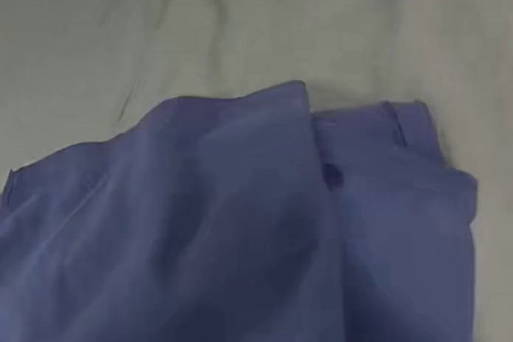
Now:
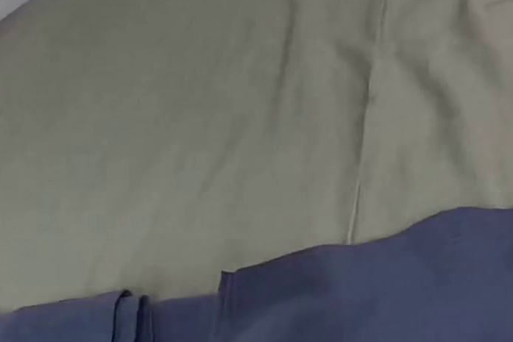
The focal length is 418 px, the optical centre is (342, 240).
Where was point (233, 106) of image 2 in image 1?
[70, 39]
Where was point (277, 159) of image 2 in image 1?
[84, 79]
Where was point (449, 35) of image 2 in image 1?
out of view
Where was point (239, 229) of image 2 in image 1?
[44, 140]
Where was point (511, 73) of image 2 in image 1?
out of view
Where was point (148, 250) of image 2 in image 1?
out of view
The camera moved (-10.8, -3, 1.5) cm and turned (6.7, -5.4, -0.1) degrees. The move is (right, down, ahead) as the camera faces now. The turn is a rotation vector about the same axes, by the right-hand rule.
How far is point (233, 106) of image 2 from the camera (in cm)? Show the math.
Match in image 1: (70, 39)
Lens distortion: too large to triangulate
Depth ≈ 27.2 cm
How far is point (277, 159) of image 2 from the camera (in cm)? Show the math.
Match in image 1: (84, 79)
Lens distortion: too large to triangulate
Depth ≈ 23.6 cm
